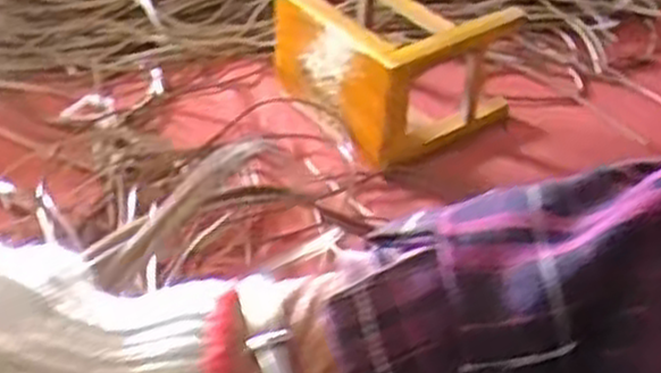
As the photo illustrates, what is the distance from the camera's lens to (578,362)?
20.2 centimetres

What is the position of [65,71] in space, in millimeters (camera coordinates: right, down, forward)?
(-469, -204, 1602)

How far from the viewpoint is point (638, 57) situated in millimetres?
1770

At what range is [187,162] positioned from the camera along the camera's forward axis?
1366mm

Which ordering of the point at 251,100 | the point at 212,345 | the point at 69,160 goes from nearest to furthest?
the point at 212,345 < the point at 69,160 < the point at 251,100

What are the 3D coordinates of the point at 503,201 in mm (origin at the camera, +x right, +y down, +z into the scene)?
(44, 4, 228)

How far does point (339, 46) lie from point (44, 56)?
23.74 inches

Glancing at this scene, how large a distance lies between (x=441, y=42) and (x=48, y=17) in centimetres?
78.3

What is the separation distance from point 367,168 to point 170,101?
14.37 inches

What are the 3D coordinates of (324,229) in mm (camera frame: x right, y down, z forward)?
(-9, 60, 1277)

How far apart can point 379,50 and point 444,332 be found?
1127mm

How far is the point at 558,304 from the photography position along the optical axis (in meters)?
0.200

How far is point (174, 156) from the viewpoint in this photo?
4.533 ft

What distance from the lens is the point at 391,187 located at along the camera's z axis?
136.8 cm

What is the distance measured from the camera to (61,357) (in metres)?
0.201

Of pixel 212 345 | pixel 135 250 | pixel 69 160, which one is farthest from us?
pixel 69 160

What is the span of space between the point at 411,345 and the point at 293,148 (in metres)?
1.251

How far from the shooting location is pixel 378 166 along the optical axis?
136.6cm

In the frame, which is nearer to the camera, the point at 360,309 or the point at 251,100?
the point at 360,309

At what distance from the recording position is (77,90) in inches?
61.49

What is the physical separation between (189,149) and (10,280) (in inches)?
46.79

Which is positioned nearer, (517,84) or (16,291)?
(16,291)

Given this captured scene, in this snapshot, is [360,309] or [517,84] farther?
[517,84]
